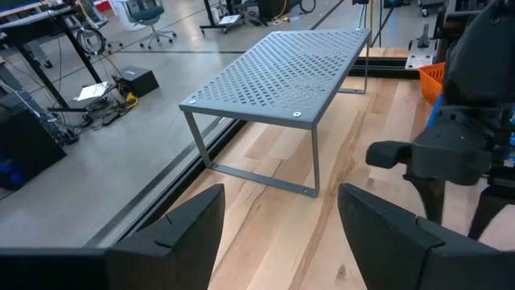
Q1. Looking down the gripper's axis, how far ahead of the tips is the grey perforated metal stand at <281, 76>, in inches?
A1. 12.6 inches

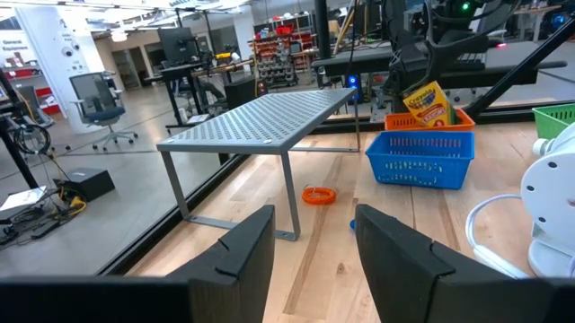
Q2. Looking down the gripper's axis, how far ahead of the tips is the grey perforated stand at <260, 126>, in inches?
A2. 12.7 inches

